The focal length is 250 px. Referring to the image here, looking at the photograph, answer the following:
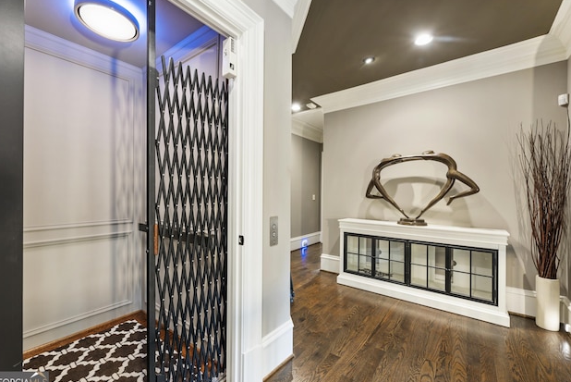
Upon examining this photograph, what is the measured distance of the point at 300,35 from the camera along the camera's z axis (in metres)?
2.22

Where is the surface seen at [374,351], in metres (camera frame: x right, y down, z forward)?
(0.68, 1.23, 1.86)

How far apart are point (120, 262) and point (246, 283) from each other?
178 centimetres

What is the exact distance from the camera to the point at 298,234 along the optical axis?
17.0ft

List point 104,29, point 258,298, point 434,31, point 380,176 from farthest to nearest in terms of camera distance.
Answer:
point 380,176 → point 434,31 → point 104,29 → point 258,298

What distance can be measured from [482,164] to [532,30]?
1.22 meters

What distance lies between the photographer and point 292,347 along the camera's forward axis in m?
1.84

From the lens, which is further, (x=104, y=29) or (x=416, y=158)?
(x=416, y=158)

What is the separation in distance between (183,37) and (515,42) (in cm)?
298

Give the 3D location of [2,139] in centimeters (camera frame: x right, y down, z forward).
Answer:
(-76, -14, 66)

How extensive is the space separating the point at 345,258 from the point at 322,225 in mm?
733

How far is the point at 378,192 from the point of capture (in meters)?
3.34

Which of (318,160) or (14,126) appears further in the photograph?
(318,160)

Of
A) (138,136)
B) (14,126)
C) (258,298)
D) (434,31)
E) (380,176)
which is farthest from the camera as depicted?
(380,176)

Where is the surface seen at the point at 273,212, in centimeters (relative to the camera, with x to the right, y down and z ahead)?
(-8, 14, 162)

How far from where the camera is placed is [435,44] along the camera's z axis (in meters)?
2.35

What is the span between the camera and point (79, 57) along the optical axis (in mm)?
2167

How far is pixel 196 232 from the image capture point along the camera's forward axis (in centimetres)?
147

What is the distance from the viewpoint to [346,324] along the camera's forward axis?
2.26 meters

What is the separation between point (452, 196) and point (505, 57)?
1461 mm

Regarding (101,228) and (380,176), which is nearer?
(101,228)

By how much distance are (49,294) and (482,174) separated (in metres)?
4.26

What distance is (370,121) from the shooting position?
3.43 m
